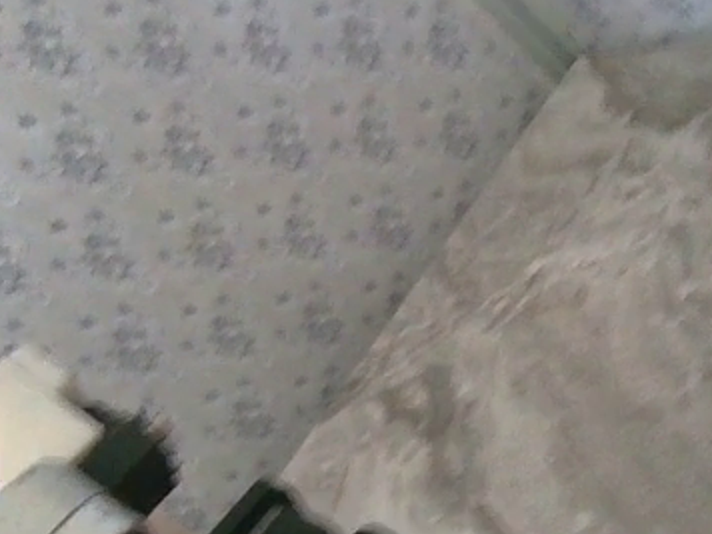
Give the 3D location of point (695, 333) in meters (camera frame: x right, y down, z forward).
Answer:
(0.185, 0.035, 0.406)

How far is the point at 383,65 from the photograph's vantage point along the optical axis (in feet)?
2.484

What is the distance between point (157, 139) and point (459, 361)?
331 millimetres

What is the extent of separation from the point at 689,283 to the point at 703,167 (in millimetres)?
98

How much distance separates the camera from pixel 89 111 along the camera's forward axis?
0.696 m

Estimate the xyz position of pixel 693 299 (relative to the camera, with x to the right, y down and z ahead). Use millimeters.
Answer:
(190, 17, 422)

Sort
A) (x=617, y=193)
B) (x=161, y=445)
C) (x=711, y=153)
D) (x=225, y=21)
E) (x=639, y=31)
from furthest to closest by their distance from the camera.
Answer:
(x=225, y=21)
(x=639, y=31)
(x=617, y=193)
(x=711, y=153)
(x=161, y=445)

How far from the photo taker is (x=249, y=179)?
0.741 m

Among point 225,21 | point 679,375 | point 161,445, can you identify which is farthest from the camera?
point 225,21

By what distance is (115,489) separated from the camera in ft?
0.499

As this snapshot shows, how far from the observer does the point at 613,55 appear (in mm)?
691

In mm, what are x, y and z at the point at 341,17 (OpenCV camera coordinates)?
(-12, -227, 739)

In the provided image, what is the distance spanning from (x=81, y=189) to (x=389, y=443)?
0.342 metres

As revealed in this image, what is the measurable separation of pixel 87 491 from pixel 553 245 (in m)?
0.480

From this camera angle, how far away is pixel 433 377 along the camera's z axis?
0.606 meters

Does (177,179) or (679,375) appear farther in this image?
(177,179)

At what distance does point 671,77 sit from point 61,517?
565 mm

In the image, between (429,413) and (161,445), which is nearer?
(161,445)

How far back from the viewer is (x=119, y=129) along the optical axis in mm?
704

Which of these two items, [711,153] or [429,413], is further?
[429,413]

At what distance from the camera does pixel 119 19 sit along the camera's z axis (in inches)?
27.19

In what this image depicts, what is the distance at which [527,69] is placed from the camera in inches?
31.39

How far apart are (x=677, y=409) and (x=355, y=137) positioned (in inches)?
17.96
